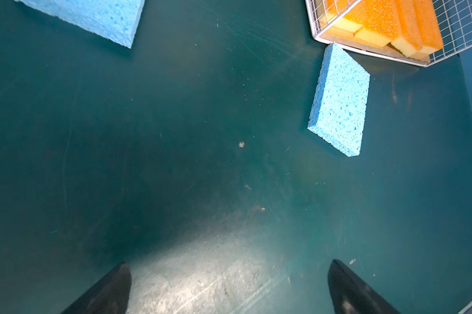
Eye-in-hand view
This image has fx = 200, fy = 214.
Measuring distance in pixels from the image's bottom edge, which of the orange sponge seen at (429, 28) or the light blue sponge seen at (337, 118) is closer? the light blue sponge
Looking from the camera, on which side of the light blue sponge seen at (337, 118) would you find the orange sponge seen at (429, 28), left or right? right
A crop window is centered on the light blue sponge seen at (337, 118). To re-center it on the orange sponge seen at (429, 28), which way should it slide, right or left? right
